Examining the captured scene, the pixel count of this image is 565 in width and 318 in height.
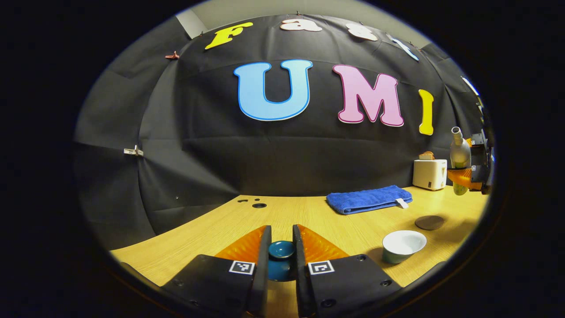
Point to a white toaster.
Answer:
[429,173]

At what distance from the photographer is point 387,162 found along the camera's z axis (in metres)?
0.54

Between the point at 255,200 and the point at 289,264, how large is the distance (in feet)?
1.67

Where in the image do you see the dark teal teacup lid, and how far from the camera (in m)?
(281, 250), 0.096 m

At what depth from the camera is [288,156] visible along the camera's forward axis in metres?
0.58

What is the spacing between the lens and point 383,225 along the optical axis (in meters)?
0.26

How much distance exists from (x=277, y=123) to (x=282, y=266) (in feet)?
1.77

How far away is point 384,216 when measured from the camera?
1.022 feet

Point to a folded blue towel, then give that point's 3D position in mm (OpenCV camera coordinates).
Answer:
[369, 199], at (322, 148, 434)

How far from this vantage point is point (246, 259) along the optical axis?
0.07 metres

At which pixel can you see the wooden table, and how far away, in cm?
[309, 216], 40.4 cm

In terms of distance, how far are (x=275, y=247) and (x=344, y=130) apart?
0.56 m

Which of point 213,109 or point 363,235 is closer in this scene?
point 363,235

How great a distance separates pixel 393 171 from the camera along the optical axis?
1.790ft

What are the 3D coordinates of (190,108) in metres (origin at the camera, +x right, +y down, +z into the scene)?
(-0.441, -0.303, 0.535)

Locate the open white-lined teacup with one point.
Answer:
[403, 245]

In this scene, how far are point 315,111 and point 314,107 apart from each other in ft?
0.06

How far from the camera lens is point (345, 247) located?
21.4cm

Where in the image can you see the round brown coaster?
(431, 222)

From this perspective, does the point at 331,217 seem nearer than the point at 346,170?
Yes

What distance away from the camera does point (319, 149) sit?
0.56 metres

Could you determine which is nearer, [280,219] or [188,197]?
[280,219]

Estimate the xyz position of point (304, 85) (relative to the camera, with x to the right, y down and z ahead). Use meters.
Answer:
(0.093, -0.367, 0.492)
